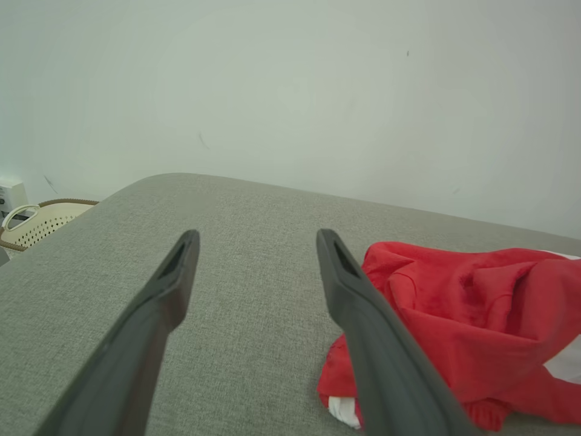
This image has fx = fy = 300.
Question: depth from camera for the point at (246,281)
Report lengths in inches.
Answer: Around 10.5 inches.

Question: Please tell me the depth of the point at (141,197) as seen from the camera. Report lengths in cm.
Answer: The camera is 39.7 centimetres from the point at (141,197).

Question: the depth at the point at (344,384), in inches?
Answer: Maybe 6.9 inches.

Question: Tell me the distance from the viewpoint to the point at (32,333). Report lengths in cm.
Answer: The depth is 18.9 centimetres.

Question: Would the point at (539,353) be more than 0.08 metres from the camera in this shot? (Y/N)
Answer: Y

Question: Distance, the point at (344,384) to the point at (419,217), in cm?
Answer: Close to 33.9 centimetres.

